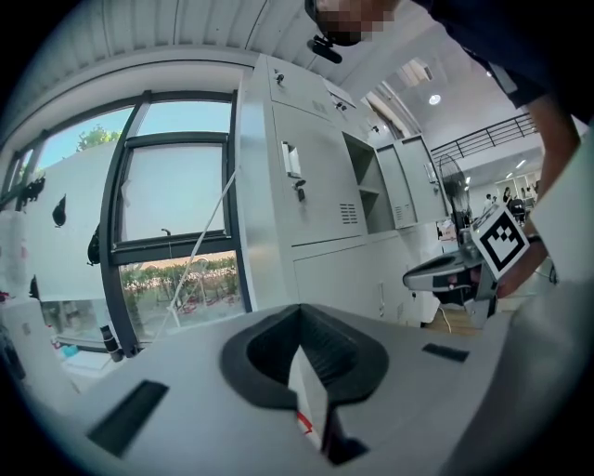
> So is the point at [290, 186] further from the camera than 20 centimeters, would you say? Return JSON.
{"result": true}
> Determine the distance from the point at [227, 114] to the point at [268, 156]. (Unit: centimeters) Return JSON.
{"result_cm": 123.3}
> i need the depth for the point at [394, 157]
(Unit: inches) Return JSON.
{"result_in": 21.0}
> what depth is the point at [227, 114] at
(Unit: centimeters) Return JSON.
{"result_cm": 94.0}
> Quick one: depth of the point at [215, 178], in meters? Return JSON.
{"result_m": 0.869}
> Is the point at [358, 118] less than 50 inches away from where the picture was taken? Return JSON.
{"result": true}
